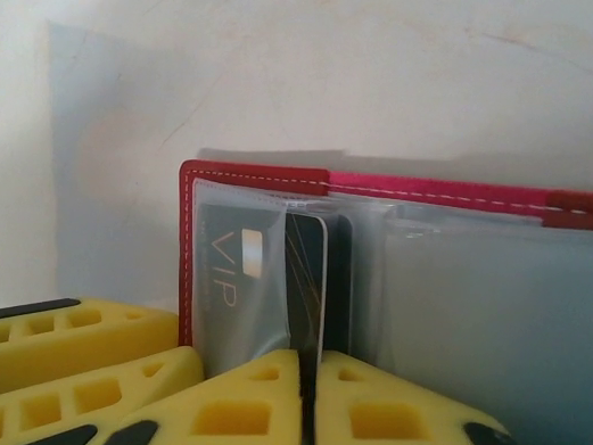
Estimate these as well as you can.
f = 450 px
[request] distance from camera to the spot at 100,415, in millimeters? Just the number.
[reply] 98
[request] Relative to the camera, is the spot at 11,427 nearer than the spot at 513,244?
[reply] No
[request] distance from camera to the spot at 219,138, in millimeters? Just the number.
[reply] 131
